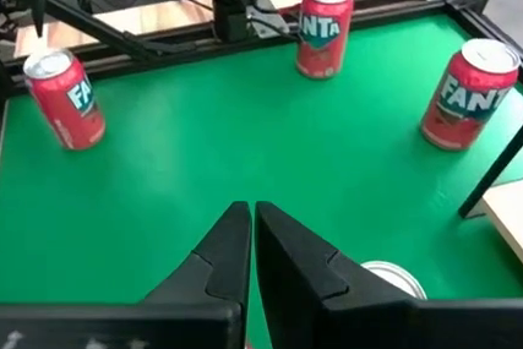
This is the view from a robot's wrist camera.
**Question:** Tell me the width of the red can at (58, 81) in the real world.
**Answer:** 6.3 cm

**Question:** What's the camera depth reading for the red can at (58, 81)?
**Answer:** 43.0 cm

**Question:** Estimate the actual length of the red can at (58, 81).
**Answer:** 12.4 cm

